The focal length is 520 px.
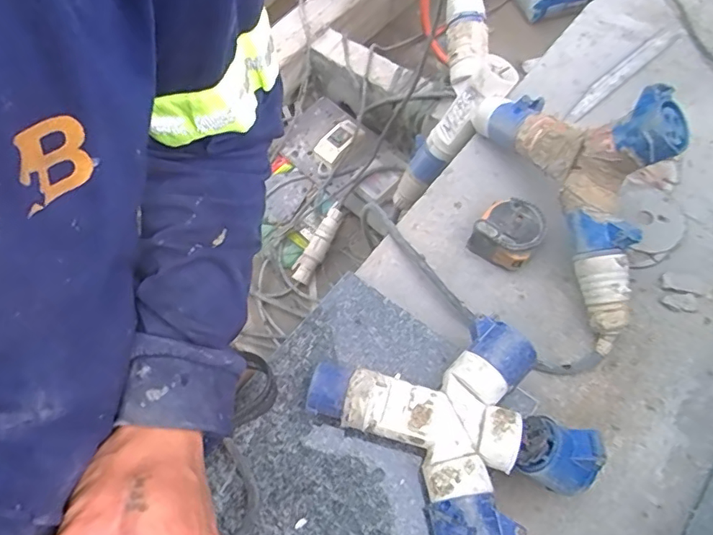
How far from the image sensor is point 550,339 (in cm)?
52.5

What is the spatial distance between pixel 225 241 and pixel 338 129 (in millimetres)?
1155

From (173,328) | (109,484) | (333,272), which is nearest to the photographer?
(109,484)

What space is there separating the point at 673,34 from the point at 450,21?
1.002 ft

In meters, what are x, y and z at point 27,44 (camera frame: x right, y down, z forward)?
(-0.104, -0.070, 0.165)

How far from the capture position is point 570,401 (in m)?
0.497

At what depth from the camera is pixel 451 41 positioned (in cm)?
64.9

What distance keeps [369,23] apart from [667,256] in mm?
1501

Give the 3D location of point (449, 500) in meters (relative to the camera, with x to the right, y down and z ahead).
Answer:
(0.070, 0.174, 0.391)

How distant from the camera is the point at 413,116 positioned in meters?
1.361

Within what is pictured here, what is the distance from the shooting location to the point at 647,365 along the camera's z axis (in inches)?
19.99

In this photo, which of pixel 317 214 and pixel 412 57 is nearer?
pixel 317 214

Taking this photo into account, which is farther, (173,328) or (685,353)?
(685,353)

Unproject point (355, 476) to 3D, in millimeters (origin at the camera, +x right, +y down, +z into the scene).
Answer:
(-1, 177, 443)

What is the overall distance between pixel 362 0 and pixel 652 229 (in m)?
1.200

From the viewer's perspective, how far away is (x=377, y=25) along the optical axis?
1.760m

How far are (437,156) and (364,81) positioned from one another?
759 mm

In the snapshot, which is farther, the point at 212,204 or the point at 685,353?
the point at 685,353

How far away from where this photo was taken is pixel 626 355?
512 millimetres

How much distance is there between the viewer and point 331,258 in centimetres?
136.9

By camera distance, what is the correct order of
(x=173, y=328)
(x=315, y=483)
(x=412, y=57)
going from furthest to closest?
(x=412, y=57), (x=315, y=483), (x=173, y=328)

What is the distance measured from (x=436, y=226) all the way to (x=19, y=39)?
474 mm

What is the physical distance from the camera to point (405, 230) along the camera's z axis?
0.599m
